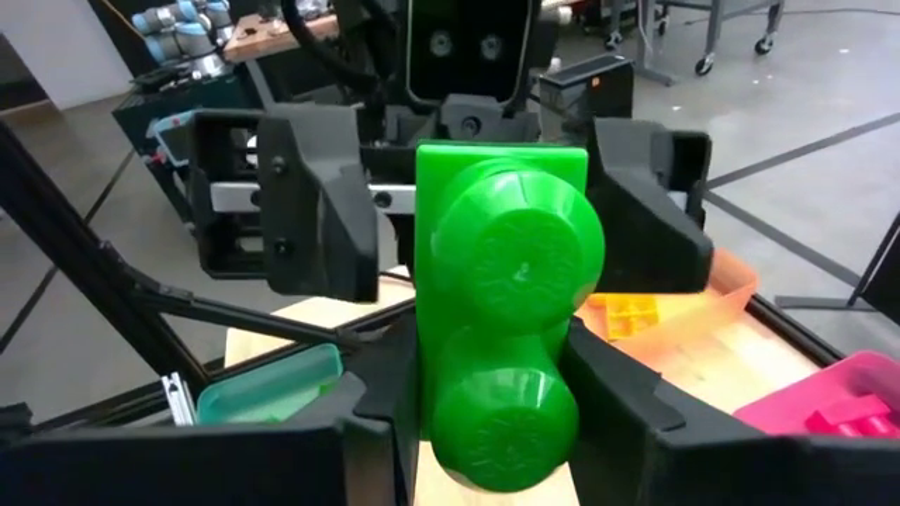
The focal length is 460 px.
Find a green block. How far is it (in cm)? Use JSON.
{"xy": [511, 248], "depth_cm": 7.2}
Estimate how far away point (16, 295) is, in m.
2.63
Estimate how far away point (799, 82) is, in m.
2.96
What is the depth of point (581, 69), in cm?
240.3
